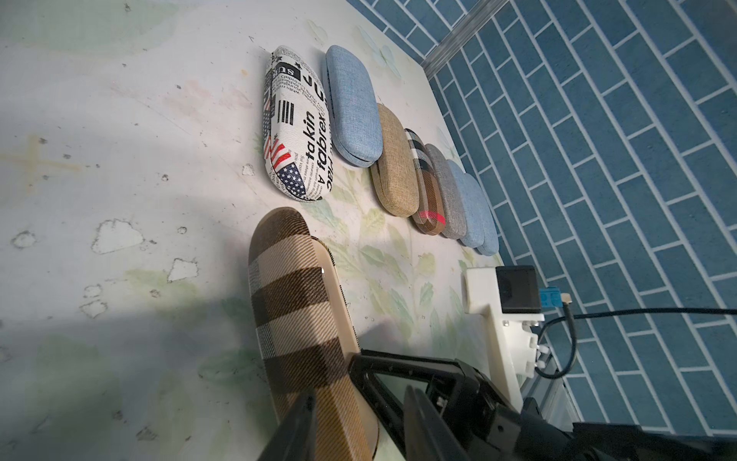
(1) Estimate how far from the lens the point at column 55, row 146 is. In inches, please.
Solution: around 5.4 inches
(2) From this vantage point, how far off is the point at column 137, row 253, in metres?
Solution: around 0.146 metres
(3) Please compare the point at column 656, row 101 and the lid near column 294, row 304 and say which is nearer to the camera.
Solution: the lid near column 294, row 304
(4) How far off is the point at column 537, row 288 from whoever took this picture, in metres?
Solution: around 0.177 metres
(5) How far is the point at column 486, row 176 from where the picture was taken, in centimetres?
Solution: around 64.9 centimetres
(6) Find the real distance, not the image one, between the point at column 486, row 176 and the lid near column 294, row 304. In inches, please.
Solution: around 26.0 inches
